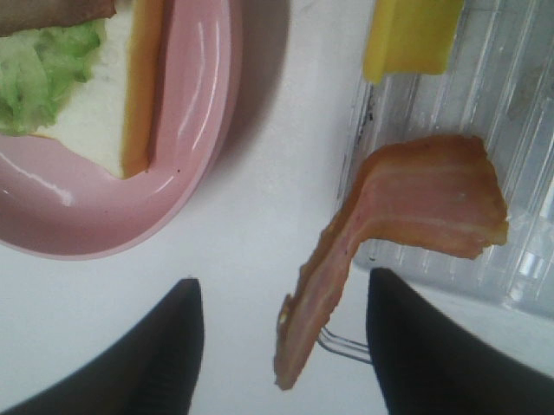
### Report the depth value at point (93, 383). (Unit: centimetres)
Roughly 7.1 centimetres.

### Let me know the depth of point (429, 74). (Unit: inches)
6.4 inches or so.

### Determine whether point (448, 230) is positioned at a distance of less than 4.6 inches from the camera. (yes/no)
no

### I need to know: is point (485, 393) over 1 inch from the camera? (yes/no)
yes

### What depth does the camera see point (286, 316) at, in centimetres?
About 11.8 centimetres from the camera.

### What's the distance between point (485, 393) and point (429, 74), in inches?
Close to 5.0 inches.

